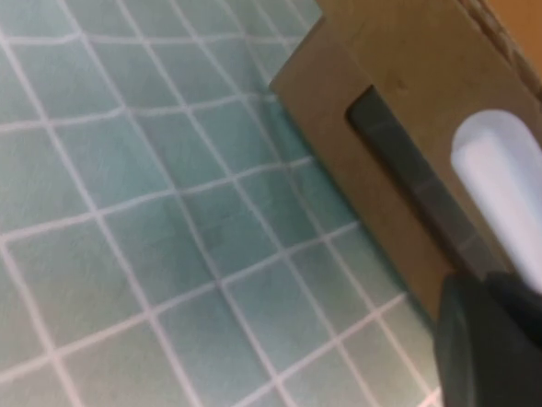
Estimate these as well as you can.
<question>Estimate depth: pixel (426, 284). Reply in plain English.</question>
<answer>Approximately 305mm.</answer>
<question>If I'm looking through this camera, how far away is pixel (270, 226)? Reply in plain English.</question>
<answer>285mm or so.</answer>
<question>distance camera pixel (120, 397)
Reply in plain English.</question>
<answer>Roughly 197mm from the viewpoint.</answer>
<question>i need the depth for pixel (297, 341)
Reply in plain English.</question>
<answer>Around 254mm.</answer>
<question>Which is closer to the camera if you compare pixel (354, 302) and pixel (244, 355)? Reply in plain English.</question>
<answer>The closer one is pixel (244, 355).</answer>
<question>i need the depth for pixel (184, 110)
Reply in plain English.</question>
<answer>Looks like 298mm.</answer>
